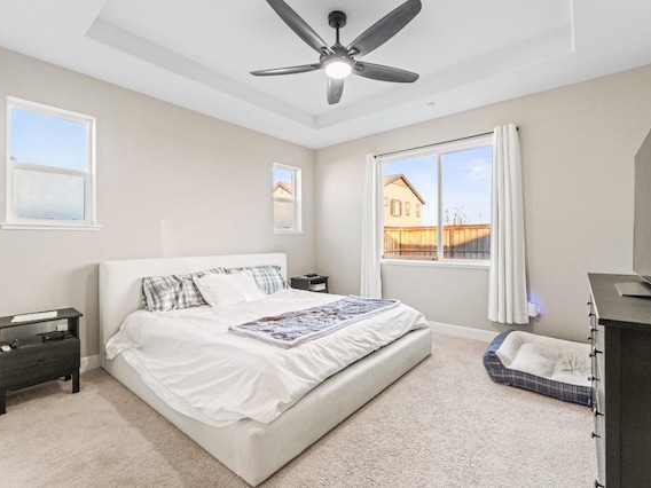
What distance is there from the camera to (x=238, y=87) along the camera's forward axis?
362cm

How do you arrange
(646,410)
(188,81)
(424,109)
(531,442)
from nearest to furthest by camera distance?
1. (646,410)
2. (531,442)
3. (188,81)
4. (424,109)

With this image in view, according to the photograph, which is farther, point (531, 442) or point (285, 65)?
point (285, 65)

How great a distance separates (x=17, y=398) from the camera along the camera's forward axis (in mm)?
2637

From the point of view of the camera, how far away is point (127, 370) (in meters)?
2.72

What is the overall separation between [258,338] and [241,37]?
247 centimetres

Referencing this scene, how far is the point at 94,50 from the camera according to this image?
2.73 m

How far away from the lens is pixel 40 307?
2913 mm

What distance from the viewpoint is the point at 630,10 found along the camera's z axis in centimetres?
213

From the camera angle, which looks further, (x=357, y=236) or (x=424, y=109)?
(x=357, y=236)

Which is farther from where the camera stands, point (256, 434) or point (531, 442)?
point (531, 442)

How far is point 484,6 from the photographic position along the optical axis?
2.41 m

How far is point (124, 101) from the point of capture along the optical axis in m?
3.39

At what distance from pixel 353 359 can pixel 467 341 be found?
6.74 ft

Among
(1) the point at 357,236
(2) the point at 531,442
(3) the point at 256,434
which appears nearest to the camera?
(3) the point at 256,434

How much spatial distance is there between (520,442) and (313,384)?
1.30 metres

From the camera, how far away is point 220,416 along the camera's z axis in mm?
1791

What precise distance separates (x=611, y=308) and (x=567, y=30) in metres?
2.65

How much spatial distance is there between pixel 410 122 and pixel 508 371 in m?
3.11

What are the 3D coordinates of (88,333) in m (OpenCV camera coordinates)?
(-2.22, 0.84, 3.20)

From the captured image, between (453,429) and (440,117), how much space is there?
137 inches

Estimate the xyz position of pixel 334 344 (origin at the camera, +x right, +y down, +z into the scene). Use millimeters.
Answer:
(62, 682, 2247)

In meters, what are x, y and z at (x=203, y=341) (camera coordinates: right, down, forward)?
(-0.78, 0.63, 2.17)
